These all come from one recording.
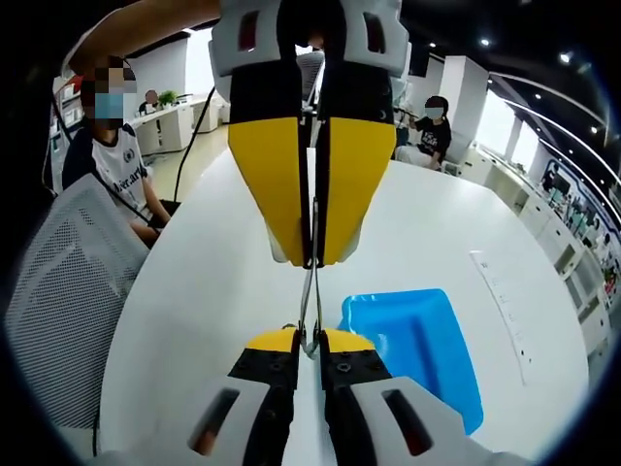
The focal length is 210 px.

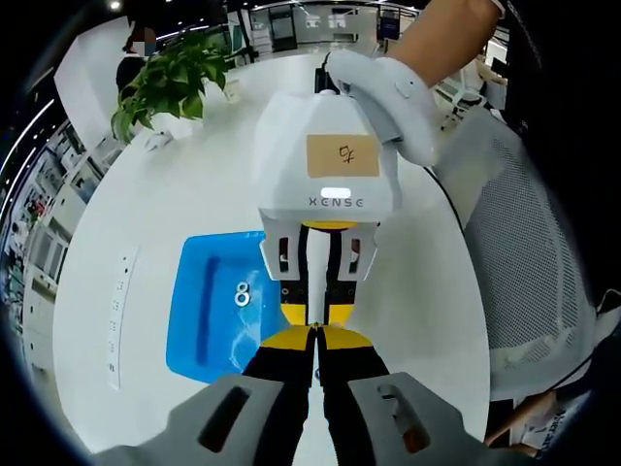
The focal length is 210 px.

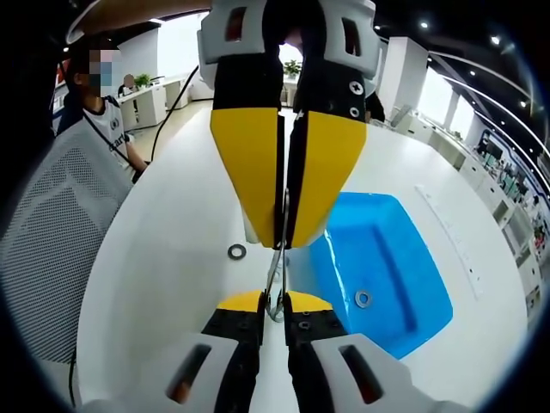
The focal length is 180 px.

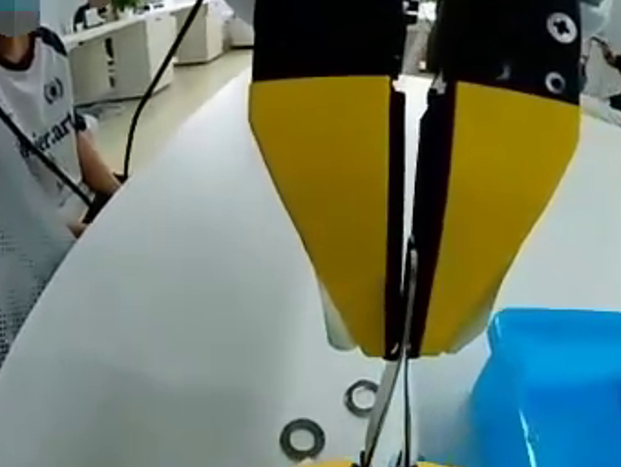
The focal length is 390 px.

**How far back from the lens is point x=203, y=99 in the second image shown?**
roughly 15.8 inches

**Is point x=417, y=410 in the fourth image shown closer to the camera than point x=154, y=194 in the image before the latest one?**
yes

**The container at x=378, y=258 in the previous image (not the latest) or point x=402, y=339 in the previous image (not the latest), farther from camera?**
the container at x=378, y=258 in the previous image (not the latest)

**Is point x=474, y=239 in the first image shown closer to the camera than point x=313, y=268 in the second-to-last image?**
no

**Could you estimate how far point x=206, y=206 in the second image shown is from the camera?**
roughly 12.7 inches

